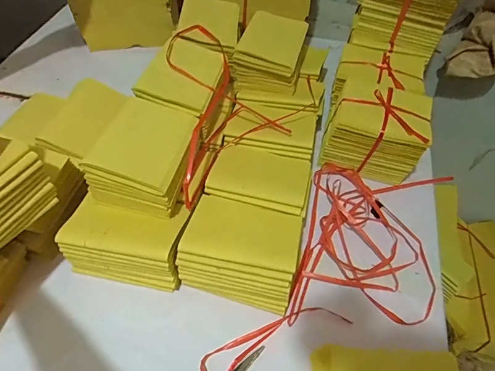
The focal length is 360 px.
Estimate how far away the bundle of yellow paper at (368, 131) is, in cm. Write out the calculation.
Edge pixels: (329, 121), (431, 144)
Physical span ≈ 19.4 cm
Apparent span = √((431 - 329)² + (144 - 121)²) = 105 px
Distance from the camera = focal length × physical span / apparent span = 360 × 19.4 / 105 = 66.5 cm
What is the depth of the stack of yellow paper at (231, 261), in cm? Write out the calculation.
Edge pixels: (180, 239), (296, 268)
Physical span ≈ 17.8 cm
Apparent span = √((296 - 180)² + (268 - 239)²) = 120 px
Distance from the camera = focal length × physical span / apparent span = 360 × 17.8 / 120 = 53.4 cm
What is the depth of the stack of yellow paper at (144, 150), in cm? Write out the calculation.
Edge pixels: (150, 101), (121, 206)
Physical span ≈ 15.9 cm
Apparent span = √((150 - 121)² + (206 - 101)²) = 109 px
Distance from the camera = focal length × physical span / apparent span = 360 × 15.9 / 109 = 52.5 cm
